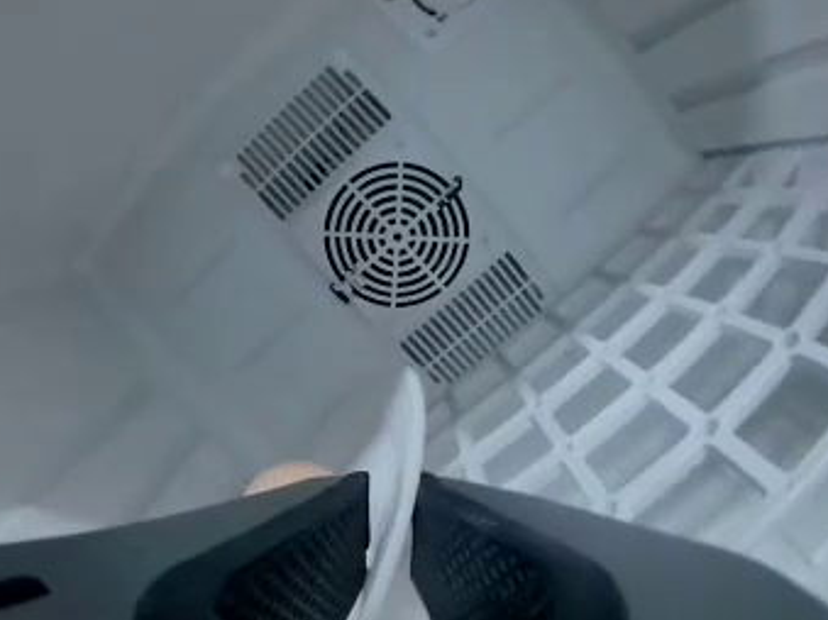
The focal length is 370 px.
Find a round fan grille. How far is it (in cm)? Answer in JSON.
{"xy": [394, 233], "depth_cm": 20.4}
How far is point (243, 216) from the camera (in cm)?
20.6
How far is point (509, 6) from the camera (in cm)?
17.5
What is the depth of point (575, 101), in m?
0.187
